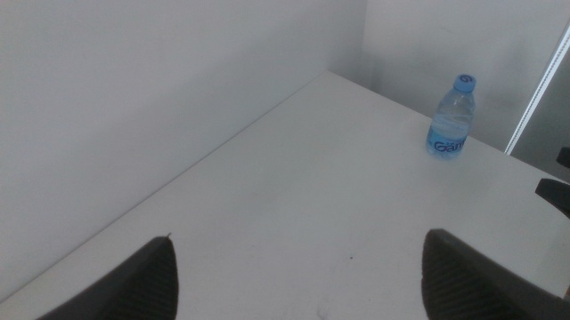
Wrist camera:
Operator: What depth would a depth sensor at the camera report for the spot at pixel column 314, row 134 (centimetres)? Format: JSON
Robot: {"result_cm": 81.4}
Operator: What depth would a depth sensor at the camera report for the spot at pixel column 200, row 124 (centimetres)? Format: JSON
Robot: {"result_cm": 73.0}
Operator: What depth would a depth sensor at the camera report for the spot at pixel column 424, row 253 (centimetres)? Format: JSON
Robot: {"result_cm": 11.7}
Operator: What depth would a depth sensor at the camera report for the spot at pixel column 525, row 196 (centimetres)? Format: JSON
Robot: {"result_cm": 68.6}
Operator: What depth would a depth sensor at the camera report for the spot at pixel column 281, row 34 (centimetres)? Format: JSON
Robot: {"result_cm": 76.9}
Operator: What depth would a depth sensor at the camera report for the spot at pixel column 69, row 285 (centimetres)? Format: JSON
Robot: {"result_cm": 62.4}
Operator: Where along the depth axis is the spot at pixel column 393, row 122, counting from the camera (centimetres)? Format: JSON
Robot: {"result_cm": 82.5}
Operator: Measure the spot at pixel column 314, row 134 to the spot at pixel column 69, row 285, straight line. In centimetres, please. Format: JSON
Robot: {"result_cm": 50.0}
